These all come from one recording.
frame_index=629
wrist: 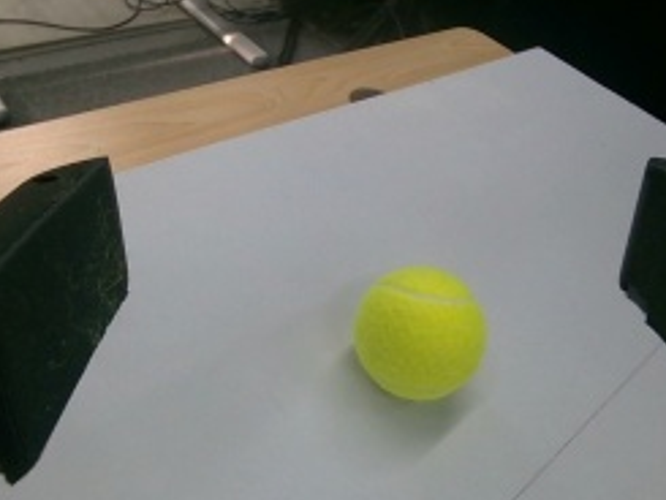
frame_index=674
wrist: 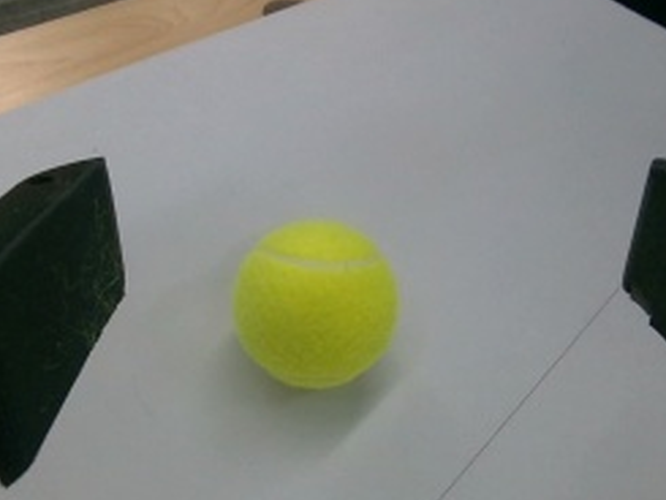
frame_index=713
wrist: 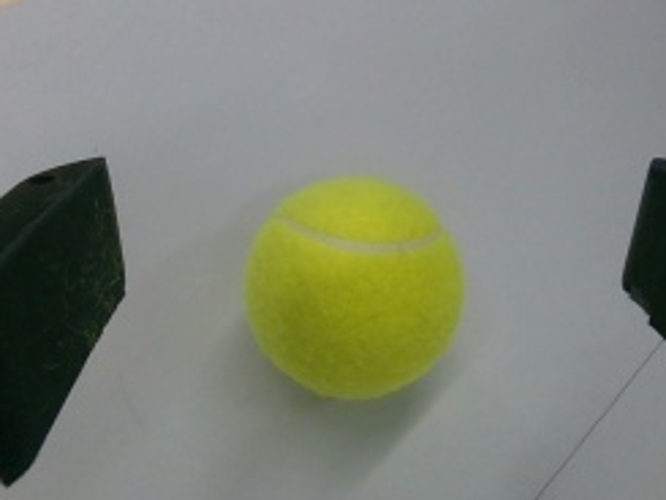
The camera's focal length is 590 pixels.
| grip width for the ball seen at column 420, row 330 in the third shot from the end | 6.5 centimetres |
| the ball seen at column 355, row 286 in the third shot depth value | 15.1 centimetres |
